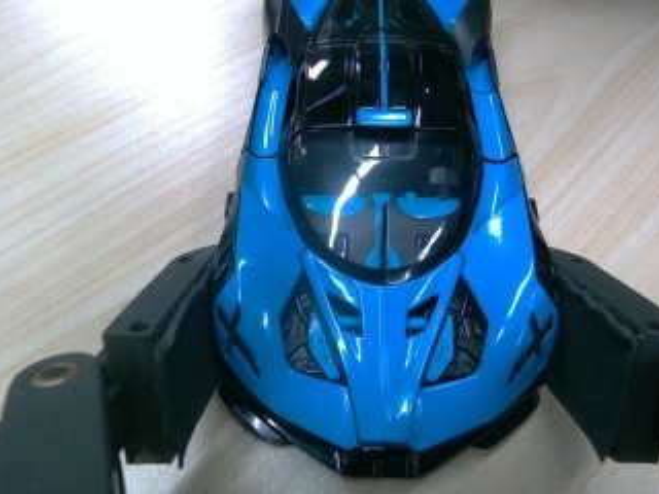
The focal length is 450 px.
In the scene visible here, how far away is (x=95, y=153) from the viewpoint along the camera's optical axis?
5.30 inches

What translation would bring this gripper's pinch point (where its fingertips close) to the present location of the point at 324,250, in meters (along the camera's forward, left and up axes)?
(-0.034, 0.011, 0.007)

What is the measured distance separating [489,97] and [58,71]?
0.142m

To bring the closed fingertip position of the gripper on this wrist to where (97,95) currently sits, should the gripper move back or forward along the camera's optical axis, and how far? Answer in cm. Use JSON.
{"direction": "forward", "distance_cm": 3.3}

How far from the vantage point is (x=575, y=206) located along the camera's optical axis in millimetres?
124

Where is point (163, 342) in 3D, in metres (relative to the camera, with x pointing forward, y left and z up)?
(0.063, 0.023, -0.013)

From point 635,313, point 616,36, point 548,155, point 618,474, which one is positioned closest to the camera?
point 635,313

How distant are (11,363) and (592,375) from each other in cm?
12.0

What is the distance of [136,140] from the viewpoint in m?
0.137

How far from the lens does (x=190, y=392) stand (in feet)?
0.231

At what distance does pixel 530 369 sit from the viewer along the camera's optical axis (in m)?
0.073

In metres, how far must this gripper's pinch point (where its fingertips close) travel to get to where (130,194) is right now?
0.071

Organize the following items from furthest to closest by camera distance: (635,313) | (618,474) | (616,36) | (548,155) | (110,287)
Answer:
(616,36), (548,155), (110,287), (618,474), (635,313)

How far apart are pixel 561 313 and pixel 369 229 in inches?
1.43

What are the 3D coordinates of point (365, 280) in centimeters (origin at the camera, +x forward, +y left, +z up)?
(7.6, -0.6, -0.6)

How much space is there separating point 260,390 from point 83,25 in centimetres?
16.2

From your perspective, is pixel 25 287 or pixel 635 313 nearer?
pixel 635 313

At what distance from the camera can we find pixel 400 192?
0.274 feet

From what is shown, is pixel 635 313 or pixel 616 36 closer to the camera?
pixel 635 313

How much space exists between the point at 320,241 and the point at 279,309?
1.4 cm

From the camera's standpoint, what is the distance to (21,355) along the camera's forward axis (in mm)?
104

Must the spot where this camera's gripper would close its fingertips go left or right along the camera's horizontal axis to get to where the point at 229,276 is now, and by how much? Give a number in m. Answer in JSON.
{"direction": "left", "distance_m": 0.028}

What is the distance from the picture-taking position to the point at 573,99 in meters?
0.145

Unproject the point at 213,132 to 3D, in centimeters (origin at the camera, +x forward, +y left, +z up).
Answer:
(13.9, 3.6, 3.5)

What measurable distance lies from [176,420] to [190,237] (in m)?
0.063

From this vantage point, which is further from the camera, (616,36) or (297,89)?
(616,36)

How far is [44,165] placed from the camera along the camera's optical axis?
132 millimetres
